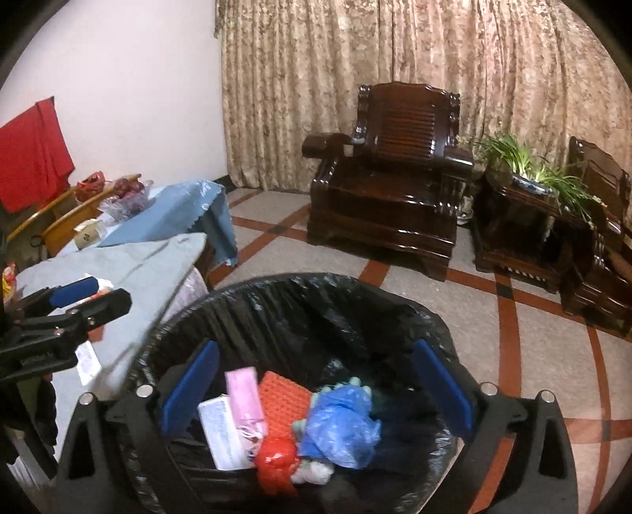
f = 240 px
### How far into the scene is the surface at (251,89), counting from the camera?
A) 181 centimetres B) 295 centimetres C) 782 centimetres D) 480 centimetres
A) 181 centimetres

### Depth of the surface at (155,257) from the viewer?
A) 43 centimetres B) 28 centimetres C) 18 centimetres
A) 43 centimetres

### The surface at (486,291) is how far from the surface at (144,264)?
A) 135 centimetres B) 73 centimetres
A) 135 centimetres

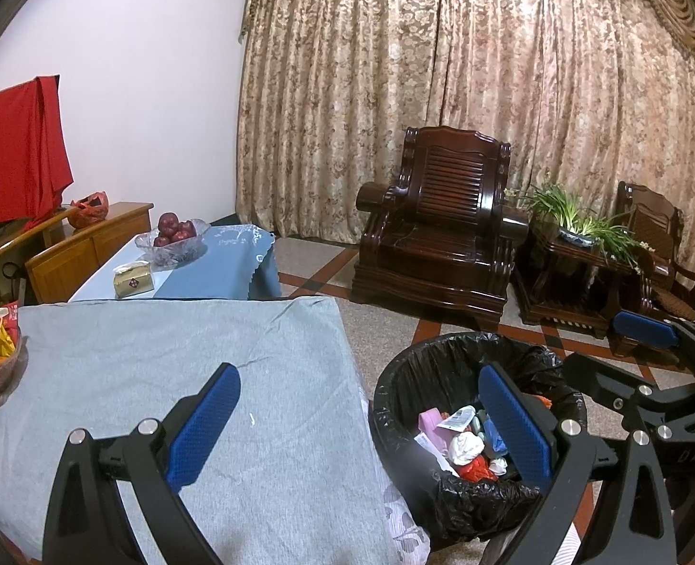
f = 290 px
### How far into the scene is the surface at (354,46), counting from the camera?
A) 173 centimetres B) 111 centimetres
A) 173 centimetres

### Depth of the surface at (545,79) from the viewer?
A) 28 centimetres B) 128 centimetres C) 60 centimetres
B) 128 centimetres

### The surface at (567,88) is how far from the surface at (283,101)?
A) 218 centimetres B) 352 centimetres
A) 218 centimetres

